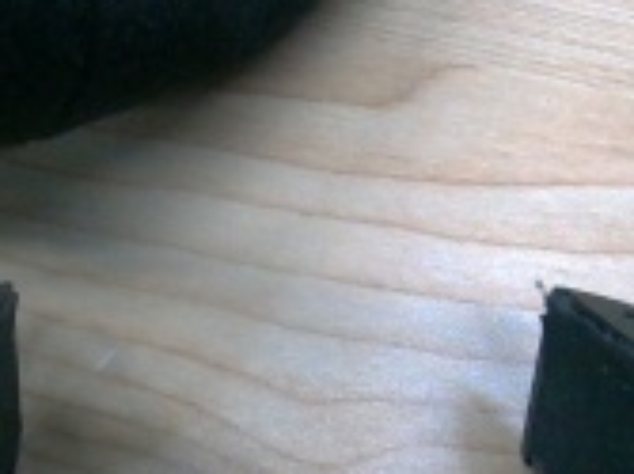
[INFO] distant one of point column 233, row 96, point column 210, row 290: point column 233, row 96
[INFO] direct distance point column 544, row 153–point column 39, row 9 (millimeters): 94
[INFO] camera range to point column 51, row 309 (millimeters): 115
[INFO] point column 544, row 153 or point column 39, row 9 in front: point column 39, row 9
[INFO] depth of point column 620, row 168 (millimeters): 145
[INFO] depth to point column 119, row 180 (millimeters): 130
[INFO] point column 119, row 180 / point column 620, row 168 distance (millimeters): 82
